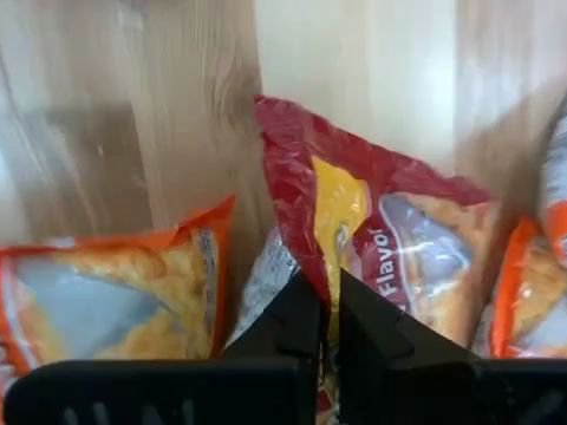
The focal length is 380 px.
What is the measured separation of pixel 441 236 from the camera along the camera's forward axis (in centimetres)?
16.5

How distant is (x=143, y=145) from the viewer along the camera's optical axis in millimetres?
126

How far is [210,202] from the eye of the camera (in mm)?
137

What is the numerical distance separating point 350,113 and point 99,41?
0.090 m

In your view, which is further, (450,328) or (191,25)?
(450,328)

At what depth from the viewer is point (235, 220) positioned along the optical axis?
0.141 meters

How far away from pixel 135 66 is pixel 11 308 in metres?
0.078

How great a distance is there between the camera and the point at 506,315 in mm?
177

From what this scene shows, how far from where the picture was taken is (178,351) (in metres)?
0.112

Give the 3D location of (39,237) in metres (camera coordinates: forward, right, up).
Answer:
(0.120, -0.077, -0.008)

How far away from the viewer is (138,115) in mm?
124

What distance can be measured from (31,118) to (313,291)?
0.323ft

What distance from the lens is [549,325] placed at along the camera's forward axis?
6.64 inches

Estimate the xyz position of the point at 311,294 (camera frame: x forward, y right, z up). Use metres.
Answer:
(0.084, 0.006, -0.018)

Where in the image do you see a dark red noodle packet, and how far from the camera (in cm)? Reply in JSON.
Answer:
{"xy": [406, 255], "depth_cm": 15.8}

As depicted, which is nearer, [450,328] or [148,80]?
[148,80]

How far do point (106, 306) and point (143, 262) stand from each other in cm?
1.5
